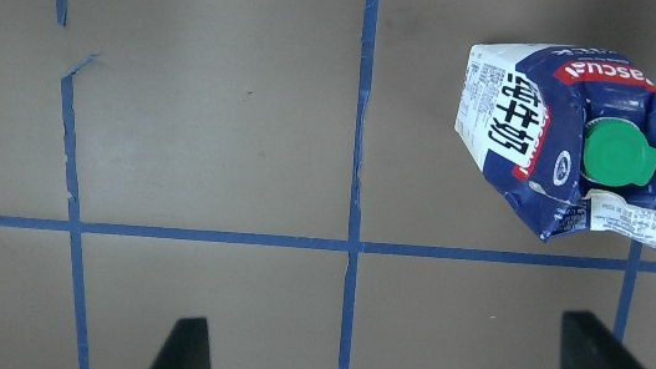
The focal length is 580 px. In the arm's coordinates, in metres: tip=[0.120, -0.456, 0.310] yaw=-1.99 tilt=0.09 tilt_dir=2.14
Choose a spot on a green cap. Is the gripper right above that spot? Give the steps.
Green cap: pixel (619, 158)
Spot straight below the gripper: (373, 118)
Error right in the image ≈ 0.113 m
Error up in the image ≈ 0.015 m (measured in the arm's xy plane; from this camera angle, the point appears below the landing spot)
Image right, in the arm's axes = (cos(yaw), sin(yaw)) = (cos(-1.99), sin(-1.99)) = (-0.407, -0.913)
Image up, in the arm's axes = (-sin(yaw), cos(yaw)) = (0.913, -0.407)
Move = error right · image right + error up · image up = 0.113 · (-0.407, -0.913) + 0.015 · (0.913, -0.407) = (-0.032, -0.109) m
New position = tip + move = (0.120, -0.456) + (-0.032, -0.109) = (0.088, -0.565) m
Distance to move = √((-0.032)² + (-0.109)²) = 0.114 m
Lined up (within 0.02 m)? 0.114 ≥ 0.02, so no
